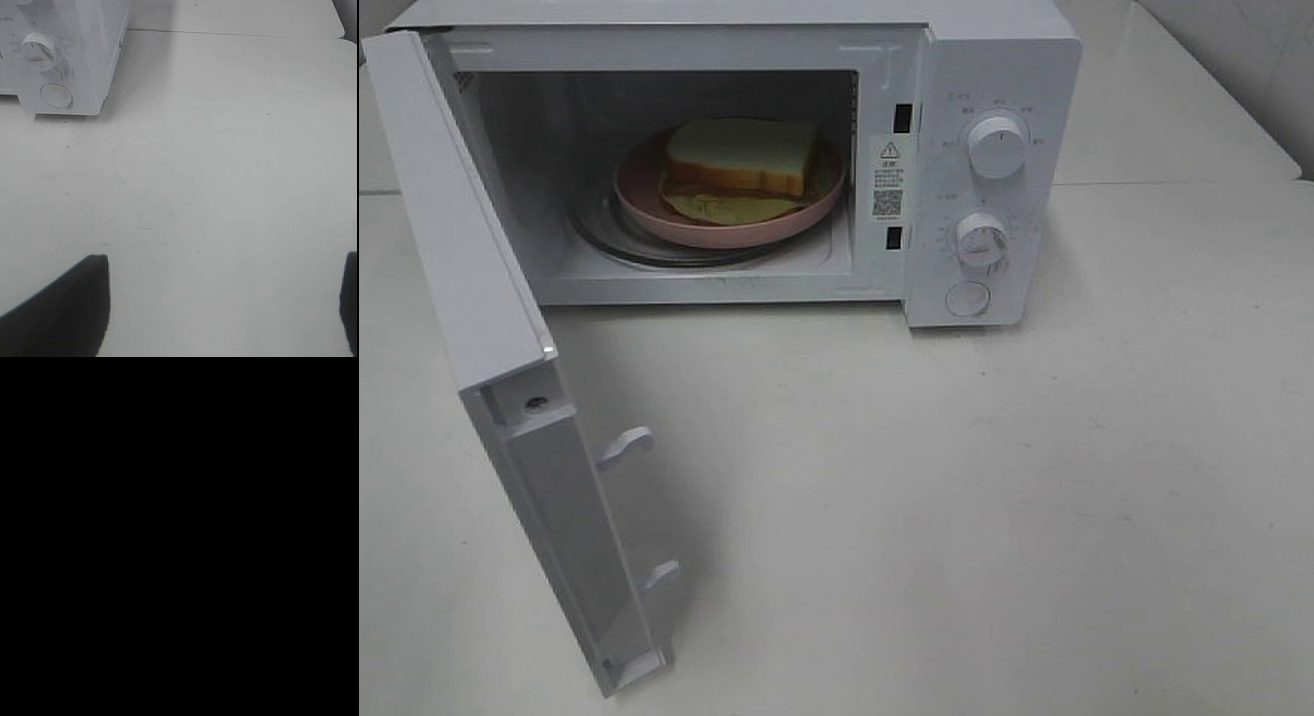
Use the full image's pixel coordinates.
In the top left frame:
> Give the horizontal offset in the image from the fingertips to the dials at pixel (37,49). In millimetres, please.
left by 191
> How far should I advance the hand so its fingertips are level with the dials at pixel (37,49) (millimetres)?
350
